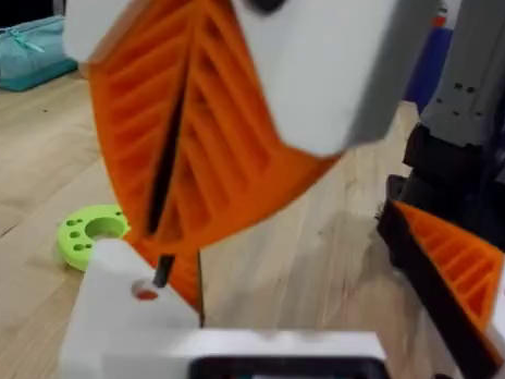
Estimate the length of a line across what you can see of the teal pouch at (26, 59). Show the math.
Physical size ≈ 10.3 cm
Opposite edges: (17, 25), (34, 86)
Size in the image = sqrt((34 - 17)^2 + (86 - 25)^2) = 63 px
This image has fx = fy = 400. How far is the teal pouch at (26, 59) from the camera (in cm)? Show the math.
Depth = focal length * physical size / size in the image = 400 * 10.3 / 63 = 65.4 cm
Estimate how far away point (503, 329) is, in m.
0.159
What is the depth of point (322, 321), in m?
0.338
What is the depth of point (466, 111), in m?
0.348
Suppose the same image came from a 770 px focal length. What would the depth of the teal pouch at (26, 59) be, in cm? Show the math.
Depth = focal length * physical size / size in the image = 770 * 10.3 / 63 = 125.9 cm
